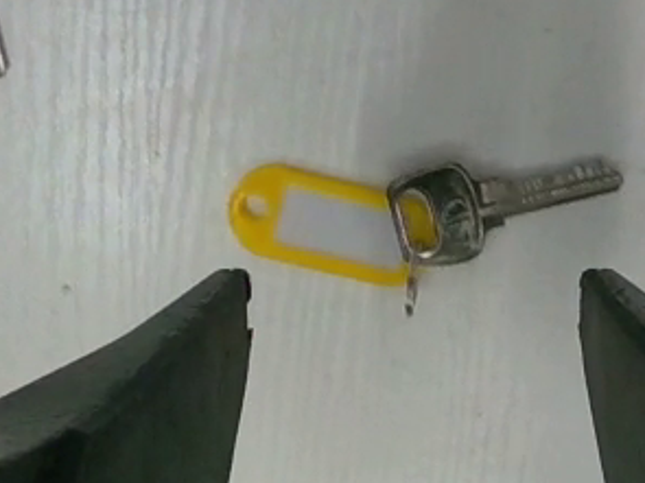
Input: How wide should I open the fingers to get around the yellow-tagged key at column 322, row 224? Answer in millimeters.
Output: Around 22 millimeters across.
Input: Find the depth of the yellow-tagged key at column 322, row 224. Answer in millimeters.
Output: Approximately 197 millimeters.
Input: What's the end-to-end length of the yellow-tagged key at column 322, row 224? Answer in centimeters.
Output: Best guess, 3.9 centimeters.
